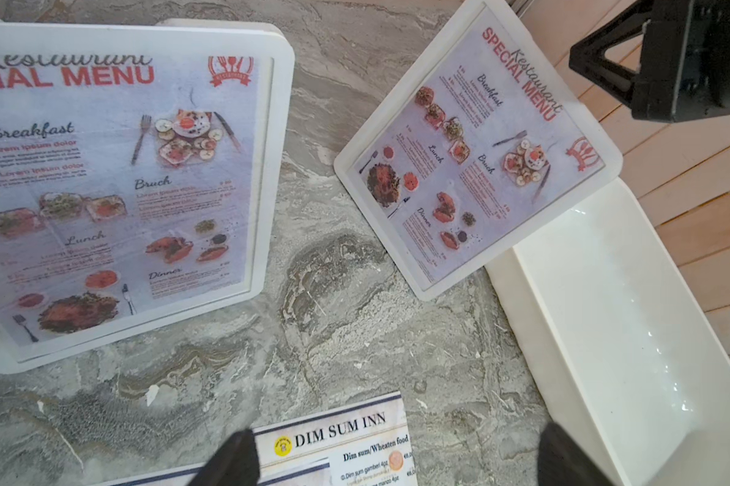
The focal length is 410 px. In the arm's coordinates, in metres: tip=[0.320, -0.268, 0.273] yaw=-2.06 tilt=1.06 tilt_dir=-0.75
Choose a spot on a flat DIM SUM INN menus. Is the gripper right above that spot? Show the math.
Flat DIM SUM INN menus: pixel (360, 444)
Going straight down, the gripper lands at: (247, 461)
Gap right in the picture ≈ 0.086 m
Gap up in the picture ≈ 0.012 m
Picture right, in the arm's axes = (cos(yaw), sin(yaw)) = (cos(-2.06), sin(-2.06)) = (-0.470, -0.883)
Picture up, in the arm's axes = (-sin(yaw), cos(yaw)) = (0.883, -0.470)
Move = gap right · picture right + gap up · picture up = 0.086 · (-0.470, -0.883) + 0.012 · (0.883, -0.470) = (-0.030, -0.082) m
Target = tip + move = (0.320, -0.268) + (-0.030, -0.082) = (0.290, -0.350) m
Distance to move = √((-0.030)² + (-0.082)²) = 0.087 m
Lined up (within 0.02 m)? 0.087 ≥ 0.02, so no
